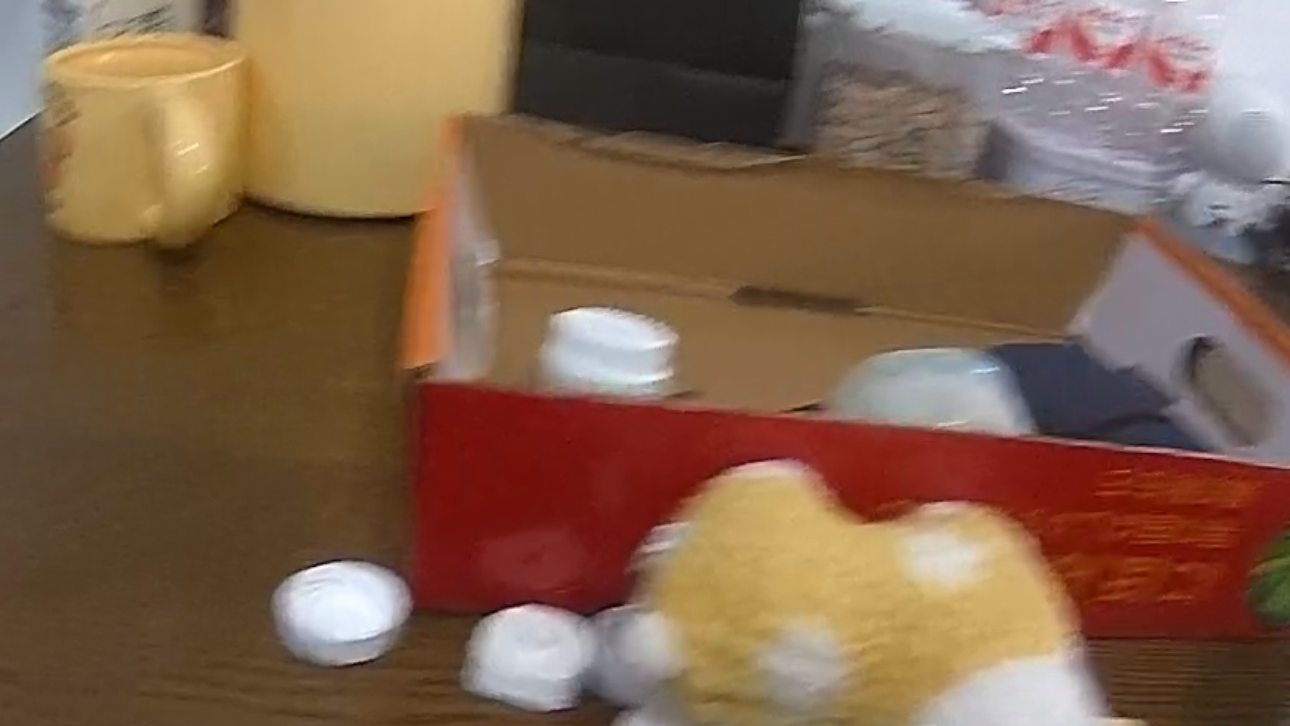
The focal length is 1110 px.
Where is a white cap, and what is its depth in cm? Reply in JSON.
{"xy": [339, 612], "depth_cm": 27.0}
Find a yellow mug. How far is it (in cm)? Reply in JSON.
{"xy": [141, 135], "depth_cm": 43.8}
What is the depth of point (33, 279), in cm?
43.4
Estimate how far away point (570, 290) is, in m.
0.466
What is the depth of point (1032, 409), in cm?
37.9
